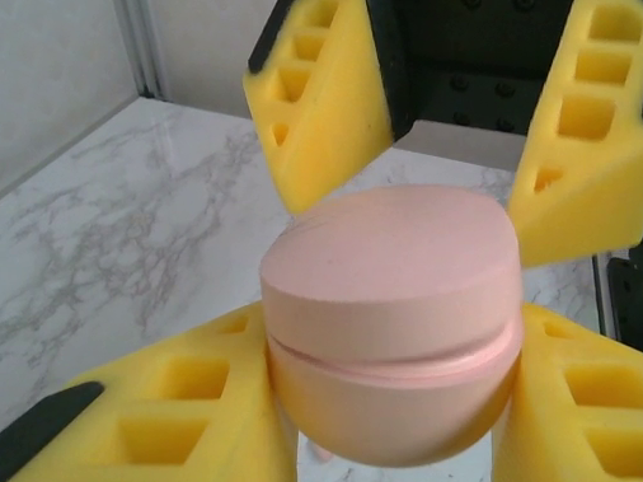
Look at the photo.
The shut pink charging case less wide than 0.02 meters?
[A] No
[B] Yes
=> [A] No
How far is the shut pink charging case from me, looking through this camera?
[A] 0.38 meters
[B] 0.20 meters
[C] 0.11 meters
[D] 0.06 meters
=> [D] 0.06 meters
